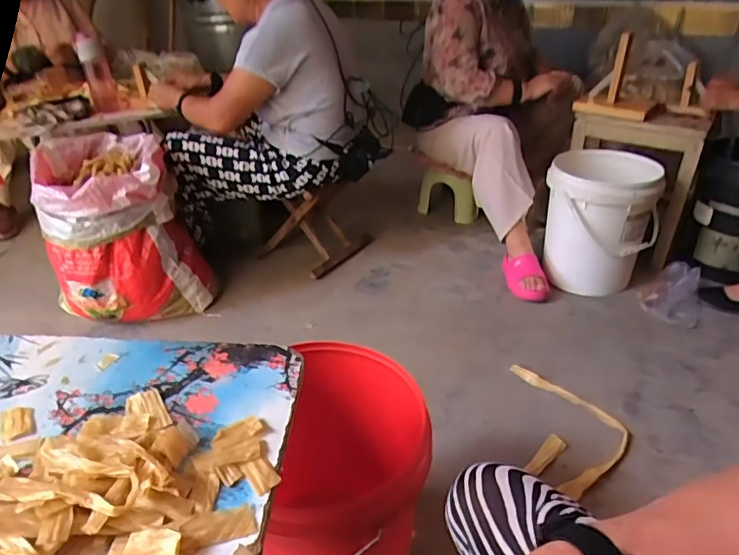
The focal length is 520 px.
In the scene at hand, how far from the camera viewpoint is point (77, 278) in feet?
3.998

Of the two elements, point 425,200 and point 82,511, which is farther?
point 425,200

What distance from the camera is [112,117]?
52.99 inches

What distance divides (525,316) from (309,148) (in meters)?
0.711

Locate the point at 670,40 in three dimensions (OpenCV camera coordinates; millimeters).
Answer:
(914, -719, 1583)

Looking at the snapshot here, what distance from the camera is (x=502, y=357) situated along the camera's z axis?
1254 millimetres

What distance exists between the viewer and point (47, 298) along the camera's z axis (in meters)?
1.401

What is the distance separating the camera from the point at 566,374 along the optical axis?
119.5 cm

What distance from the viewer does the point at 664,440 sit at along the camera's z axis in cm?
103.4

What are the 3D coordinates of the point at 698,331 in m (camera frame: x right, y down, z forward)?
(0.821, 0.135, 1.304)

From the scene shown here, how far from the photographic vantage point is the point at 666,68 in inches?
67.60

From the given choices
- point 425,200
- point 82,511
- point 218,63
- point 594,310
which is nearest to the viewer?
point 82,511

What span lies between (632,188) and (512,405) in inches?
23.38

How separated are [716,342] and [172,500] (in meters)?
1.304

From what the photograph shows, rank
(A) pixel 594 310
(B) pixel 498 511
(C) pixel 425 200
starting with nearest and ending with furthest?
(B) pixel 498 511, (A) pixel 594 310, (C) pixel 425 200

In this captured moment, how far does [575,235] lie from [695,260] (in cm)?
37.0

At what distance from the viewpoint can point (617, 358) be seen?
4.080ft

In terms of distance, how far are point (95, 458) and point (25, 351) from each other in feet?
0.749

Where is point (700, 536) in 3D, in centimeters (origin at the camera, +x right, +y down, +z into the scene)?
(18.2, 14.2, 28.7)

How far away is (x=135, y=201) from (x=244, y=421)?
0.866m

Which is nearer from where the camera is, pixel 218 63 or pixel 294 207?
pixel 294 207

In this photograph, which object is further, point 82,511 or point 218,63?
point 218,63

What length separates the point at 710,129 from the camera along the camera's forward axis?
134.4 cm
